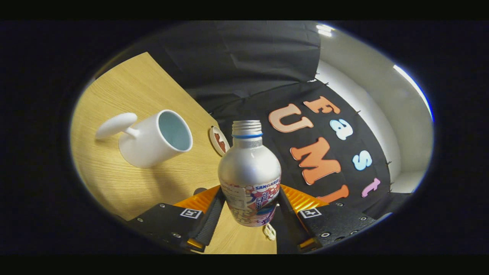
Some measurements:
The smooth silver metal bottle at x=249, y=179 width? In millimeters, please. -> 60 mm
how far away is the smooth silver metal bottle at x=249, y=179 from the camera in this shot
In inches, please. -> 4.0 in
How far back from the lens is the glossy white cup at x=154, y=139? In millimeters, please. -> 118 mm
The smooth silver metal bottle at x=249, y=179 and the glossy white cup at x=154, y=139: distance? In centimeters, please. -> 11.9 cm
